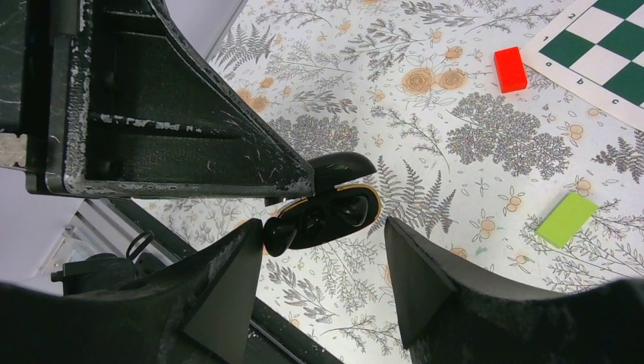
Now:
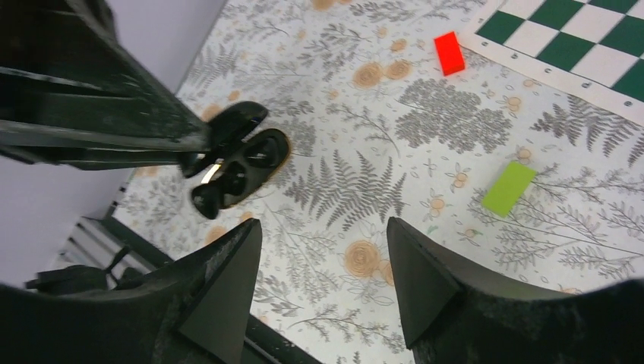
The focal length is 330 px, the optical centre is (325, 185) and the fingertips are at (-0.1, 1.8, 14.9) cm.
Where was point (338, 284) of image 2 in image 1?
[377, 295]
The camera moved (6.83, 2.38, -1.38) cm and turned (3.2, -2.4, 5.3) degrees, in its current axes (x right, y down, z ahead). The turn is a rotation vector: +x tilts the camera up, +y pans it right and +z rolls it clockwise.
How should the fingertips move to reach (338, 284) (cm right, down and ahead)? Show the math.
Match in image 1: (377, 295)
Lens distortion: small
With the camera's turn undone = (377, 295) rotated by (-3.2, 2.4, -5.3) degrees = (404, 311)
Shift in x = 404 − 338 = 66 px
Pixels from centre = 404 − 325 = 79 px
Depth = (focal length × move right − pixels from centre × move ahead) ÷ shift = (330 × 6.83 − 79 × (-1.38)) ÷ 66 = (2253.9 − (-109.02)) ÷ 66 = 2362.92 ÷ 66 = 35.8 cm
Right of the camera = (x − centre x) × depth ÷ focal length = (338 − 325) × 35.8 ÷ 330 = 1.4 cm
Down from the camera = (y − centre y) × depth ÷ focal length = (284 − 185) × 35.8 ÷ 330 = 10.7 cm
Offset = (right, down, depth) − fingertips = (1.4, 10.7, 35.8) − (-0.1, 1.8, 14.9) = (1.5, 8.9, 20.9) cm
Would the fingertips close on that exact spot? no
